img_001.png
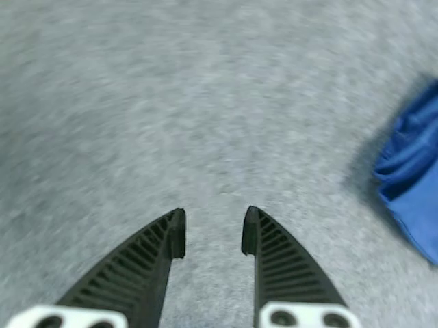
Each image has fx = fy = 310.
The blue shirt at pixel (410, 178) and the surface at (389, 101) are 6.6 cm apart.
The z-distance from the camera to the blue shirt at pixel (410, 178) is 22.7 cm.
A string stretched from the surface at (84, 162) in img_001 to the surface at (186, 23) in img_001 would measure 15.0 cm.
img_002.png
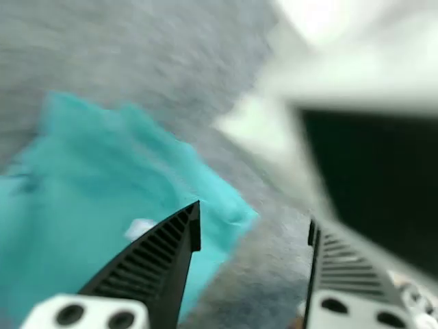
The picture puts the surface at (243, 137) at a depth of 24.0 cm.
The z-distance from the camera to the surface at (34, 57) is 21.6 cm.
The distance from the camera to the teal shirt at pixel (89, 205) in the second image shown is 22.1 cm.
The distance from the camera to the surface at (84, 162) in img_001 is 28.0 cm.
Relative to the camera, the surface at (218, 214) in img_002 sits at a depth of 23.6 cm.
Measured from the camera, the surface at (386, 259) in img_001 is 26.5 cm away.
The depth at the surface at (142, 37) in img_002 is 22.8 cm.
